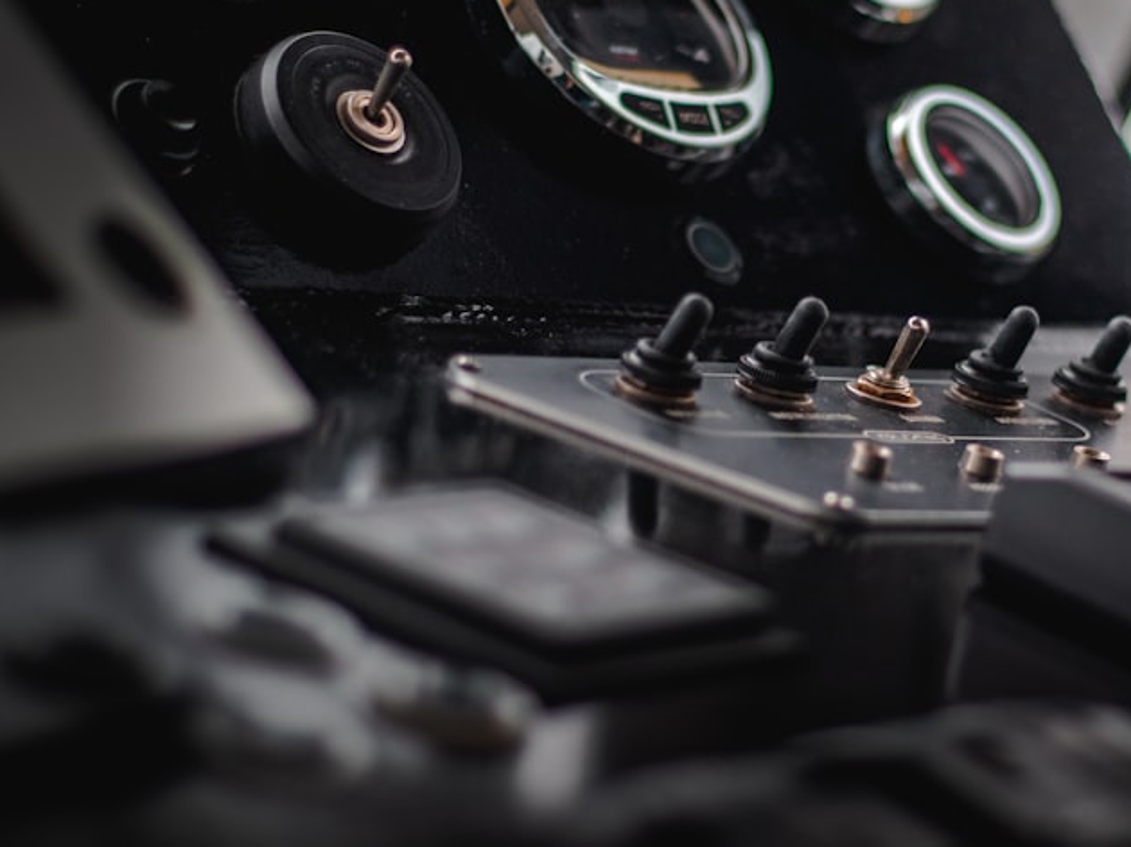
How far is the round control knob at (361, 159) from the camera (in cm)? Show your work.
Endpoints: (237, 141), (459, 141)
Actual span ≈ 5.0 cm
Span in the image = 459 − 237 = 222 px
Focal length ≈ 4000 px
Distance = focal length × actual span ÷ span in the image = 4000 × 5.0 ÷ 222 = 90.1 cm
